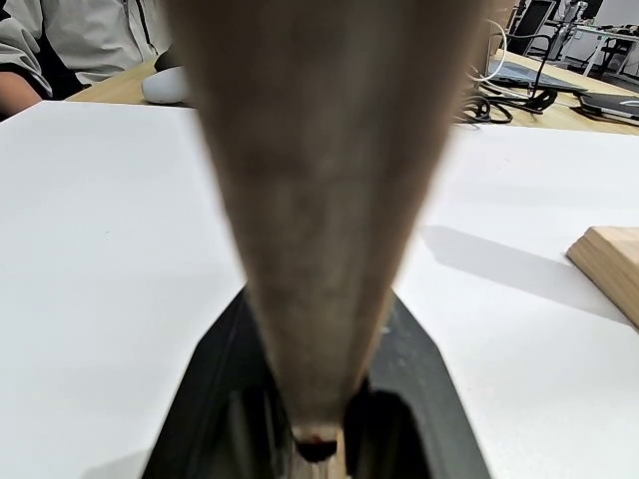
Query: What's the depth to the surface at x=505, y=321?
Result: About 16.7 cm.
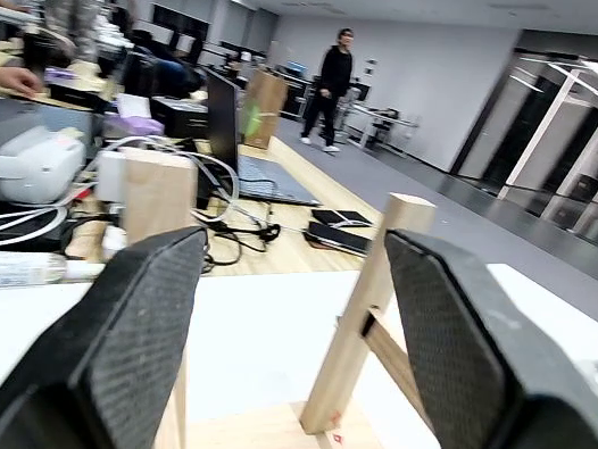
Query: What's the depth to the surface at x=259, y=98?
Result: About 124.8 cm.
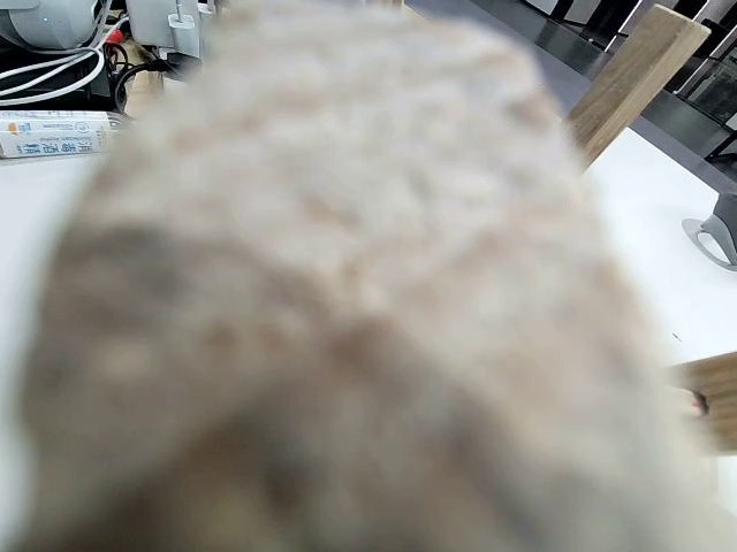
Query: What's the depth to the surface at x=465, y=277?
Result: About 7.0 cm.
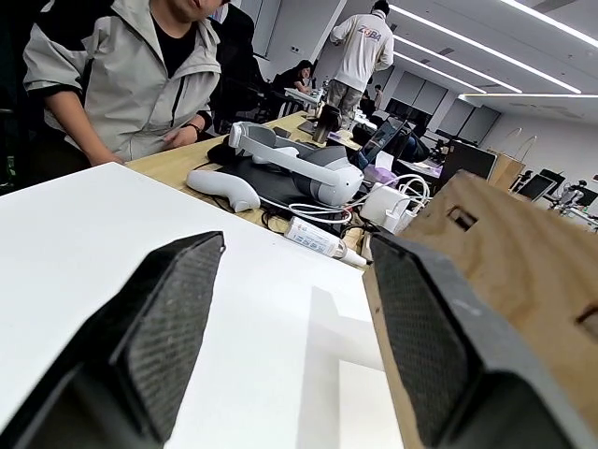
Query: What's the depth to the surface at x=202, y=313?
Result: About 8.2 cm.
